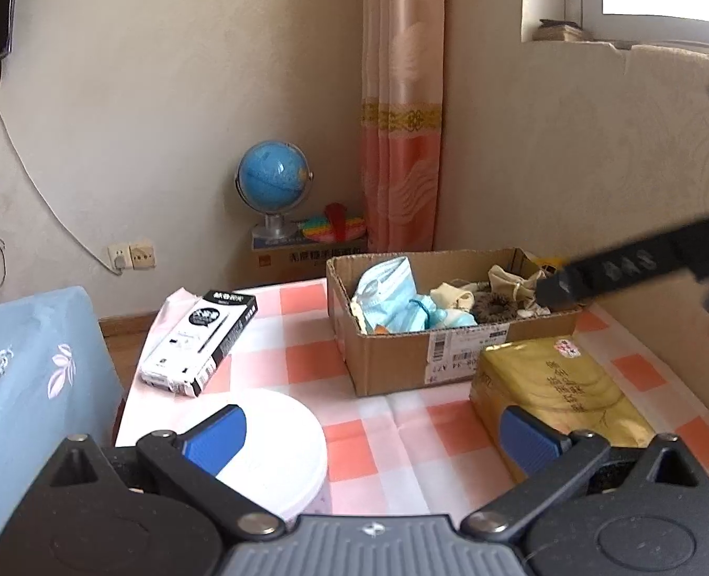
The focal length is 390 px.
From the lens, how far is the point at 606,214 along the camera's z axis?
0.438 meters

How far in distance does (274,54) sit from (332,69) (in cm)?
18.8

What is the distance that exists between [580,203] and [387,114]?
493 millimetres

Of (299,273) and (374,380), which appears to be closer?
(374,380)

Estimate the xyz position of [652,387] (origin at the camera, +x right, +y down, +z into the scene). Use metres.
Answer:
(0.315, 0.100, 0.314)

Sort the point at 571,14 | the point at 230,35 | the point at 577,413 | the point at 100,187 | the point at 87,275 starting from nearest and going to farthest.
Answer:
the point at 577,413, the point at 571,14, the point at 230,35, the point at 100,187, the point at 87,275

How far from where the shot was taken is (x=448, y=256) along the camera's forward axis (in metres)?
0.428

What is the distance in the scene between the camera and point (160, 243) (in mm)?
1209

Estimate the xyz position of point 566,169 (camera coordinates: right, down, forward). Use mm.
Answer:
(312, -183, 503)

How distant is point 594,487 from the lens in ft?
0.248

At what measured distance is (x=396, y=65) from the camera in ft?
2.449

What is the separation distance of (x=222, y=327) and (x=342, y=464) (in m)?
0.201

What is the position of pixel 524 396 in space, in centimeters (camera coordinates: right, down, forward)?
(11.7, 7.3, 24.3)

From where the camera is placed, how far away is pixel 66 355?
603mm

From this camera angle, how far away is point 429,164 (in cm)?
89.2

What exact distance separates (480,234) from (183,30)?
1043 millimetres

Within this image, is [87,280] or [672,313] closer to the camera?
[672,313]

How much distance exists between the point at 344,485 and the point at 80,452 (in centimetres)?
21.4

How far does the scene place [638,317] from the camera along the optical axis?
395 mm

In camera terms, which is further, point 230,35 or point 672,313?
point 230,35

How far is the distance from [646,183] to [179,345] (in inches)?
21.96

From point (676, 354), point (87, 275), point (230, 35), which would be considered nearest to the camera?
point (676, 354)

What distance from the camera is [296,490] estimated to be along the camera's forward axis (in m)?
0.180
